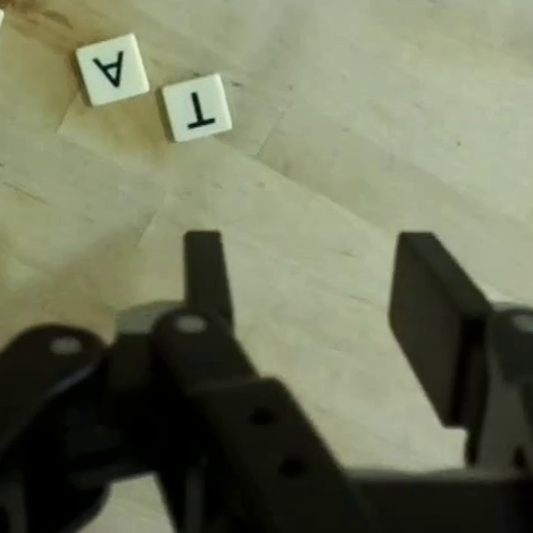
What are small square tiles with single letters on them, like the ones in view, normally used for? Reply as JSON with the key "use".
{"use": "spelling out words, often in a word game"}
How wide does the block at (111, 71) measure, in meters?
0.019
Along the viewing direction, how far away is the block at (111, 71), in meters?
0.256
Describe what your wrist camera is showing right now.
My dark gripper fingers are open over a pale wooden surface. Near the top left are two small white tiles marked with black letters, and the edge of another white object is just visible at the left border.
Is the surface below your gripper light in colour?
Yes, it is.
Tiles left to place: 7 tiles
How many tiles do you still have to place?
I still have 7 tiles to place.
